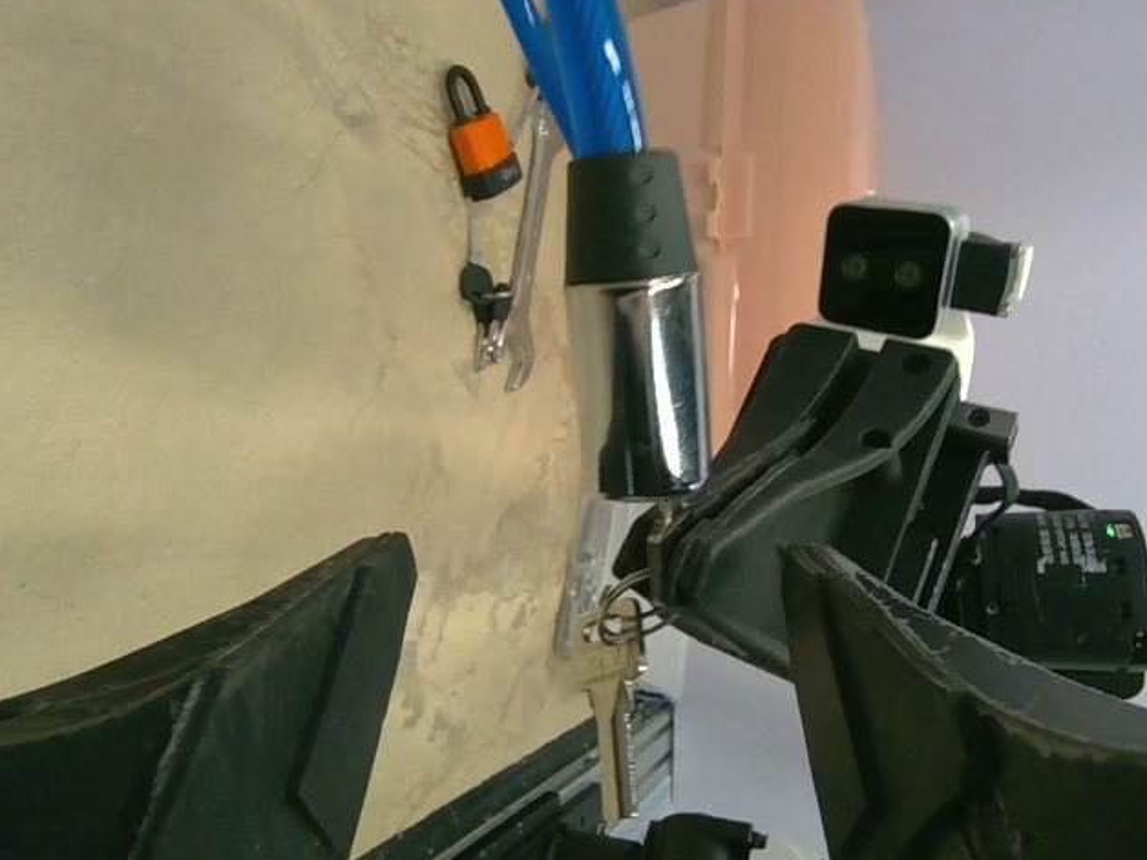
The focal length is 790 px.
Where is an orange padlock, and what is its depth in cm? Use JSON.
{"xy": [477, 137], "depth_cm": 44.8}
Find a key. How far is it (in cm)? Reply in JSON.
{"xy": [610, 663], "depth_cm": 15.2}
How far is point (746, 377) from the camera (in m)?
0.59
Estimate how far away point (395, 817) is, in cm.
40.0
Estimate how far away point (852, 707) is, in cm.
10.3
